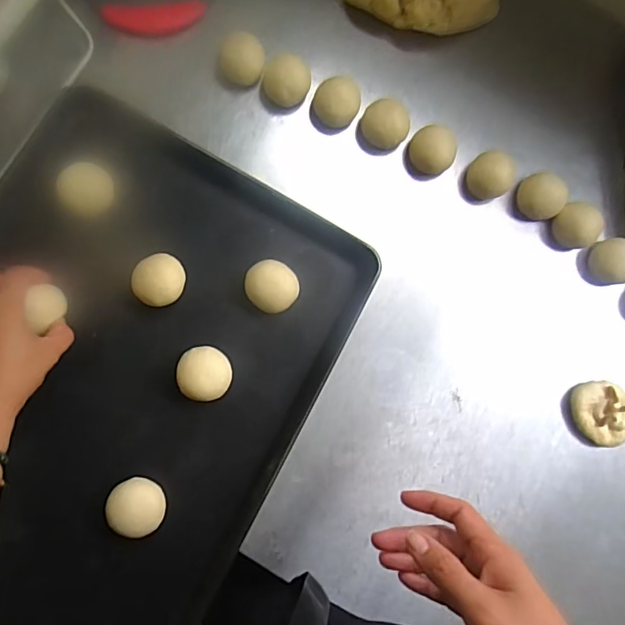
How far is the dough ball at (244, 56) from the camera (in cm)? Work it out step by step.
Edges: (241, 31), (241, 88)
Real span ≈ 6.7 cm
Span in pixels = 88 − 31 = 57 px
Focal length ≈ 490 px
Depth = focal length × real span ÷ span in pixels = 490 × 6.7 ÷ 57 = 57.6 cm
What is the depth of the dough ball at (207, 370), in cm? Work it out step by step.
Edges: (175, 373), (233, 373)
Real span ≈ 6.2 cm
Span in pixels = 233 − 175 = 58 px
Depth = focal length × real span ÷ span in pixels = 490 × 6.2 ÷ 58 = 52.4 cm
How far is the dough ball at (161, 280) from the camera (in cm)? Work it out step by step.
Edges: (130, 280), (186, 280)
Real span ≈ 6.0 cm
Span in pixels = 186 − 130 = 56 px
Depth = focal length × real span ÷ span in pixels = 490 × 6.0 ÷ 56 = 52.5 cm
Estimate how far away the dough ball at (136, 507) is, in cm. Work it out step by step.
Edges: (104, 507), (166, 507)
Real span ≈ 6.4 cm
Span in pixels = 166 − 104 = 62 px
Depth = focal length × real span ÷ span in pixels = 490 × 6.4 ÷ 62 = 50.6 cm
